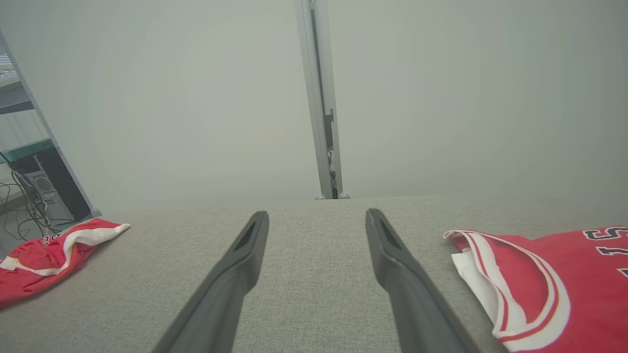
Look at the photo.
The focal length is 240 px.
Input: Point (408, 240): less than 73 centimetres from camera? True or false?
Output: true
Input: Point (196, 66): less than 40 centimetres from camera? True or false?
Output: false
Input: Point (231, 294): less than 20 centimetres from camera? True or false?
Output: true
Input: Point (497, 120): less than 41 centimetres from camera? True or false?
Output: false
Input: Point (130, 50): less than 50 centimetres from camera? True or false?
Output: false
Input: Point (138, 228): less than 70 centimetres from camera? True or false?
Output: true
